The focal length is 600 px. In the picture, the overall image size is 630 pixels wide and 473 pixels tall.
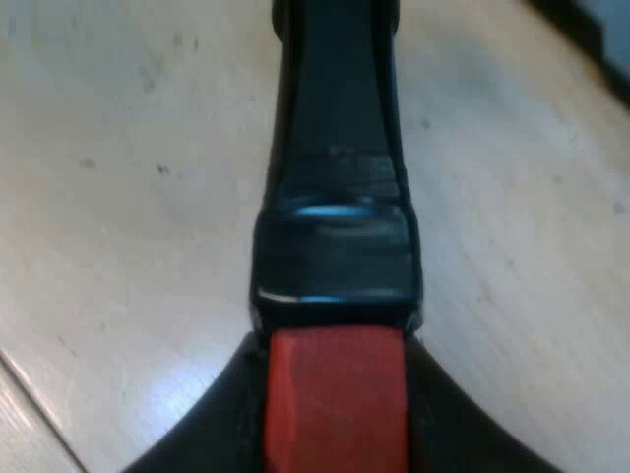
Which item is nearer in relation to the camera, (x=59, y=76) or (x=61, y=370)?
(x=61, y=370)

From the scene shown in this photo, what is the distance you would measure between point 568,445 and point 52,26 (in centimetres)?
25.7

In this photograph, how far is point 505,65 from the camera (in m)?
0.269

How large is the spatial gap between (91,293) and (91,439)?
0.050 metres

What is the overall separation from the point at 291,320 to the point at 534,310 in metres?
0.165

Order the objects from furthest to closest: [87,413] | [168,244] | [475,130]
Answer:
[475,130] > [168,244] > [87,413]

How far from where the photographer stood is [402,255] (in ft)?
0.307

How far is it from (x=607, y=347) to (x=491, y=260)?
0.053 m

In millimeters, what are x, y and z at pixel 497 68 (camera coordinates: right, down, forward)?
(77, -79, 268)

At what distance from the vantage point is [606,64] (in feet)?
0.837

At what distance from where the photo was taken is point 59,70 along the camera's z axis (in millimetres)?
242

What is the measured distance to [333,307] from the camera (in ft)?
0.294

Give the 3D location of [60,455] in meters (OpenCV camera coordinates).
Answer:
(-0.084, 0.067, 0.194)

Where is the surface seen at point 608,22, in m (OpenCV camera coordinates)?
(0.114, -0.090, 0.243)

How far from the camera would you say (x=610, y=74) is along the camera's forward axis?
258mm

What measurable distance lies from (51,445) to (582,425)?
18.2cm

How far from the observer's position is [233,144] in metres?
0.240

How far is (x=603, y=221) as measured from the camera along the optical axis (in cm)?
24.8

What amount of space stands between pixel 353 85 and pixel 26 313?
0.155m

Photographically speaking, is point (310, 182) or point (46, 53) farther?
point (46, 53)

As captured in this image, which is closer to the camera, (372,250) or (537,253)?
(372,250)

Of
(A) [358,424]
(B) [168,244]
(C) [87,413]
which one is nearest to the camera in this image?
(A) [358,424]

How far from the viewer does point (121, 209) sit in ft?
0.738
